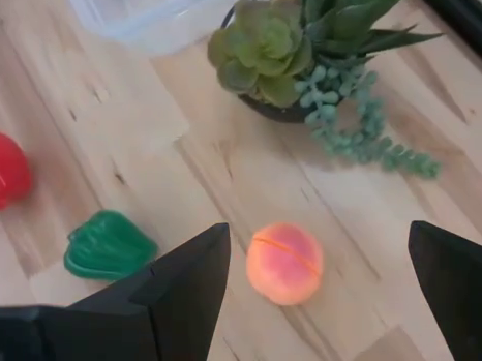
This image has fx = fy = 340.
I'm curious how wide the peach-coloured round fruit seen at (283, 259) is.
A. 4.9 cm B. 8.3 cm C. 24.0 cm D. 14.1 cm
A.
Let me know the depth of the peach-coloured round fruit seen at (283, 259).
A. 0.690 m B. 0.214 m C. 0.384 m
B.
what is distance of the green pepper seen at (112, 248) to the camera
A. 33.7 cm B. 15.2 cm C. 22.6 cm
C.
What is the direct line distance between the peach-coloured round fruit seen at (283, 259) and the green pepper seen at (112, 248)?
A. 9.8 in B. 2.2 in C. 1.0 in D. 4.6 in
D.
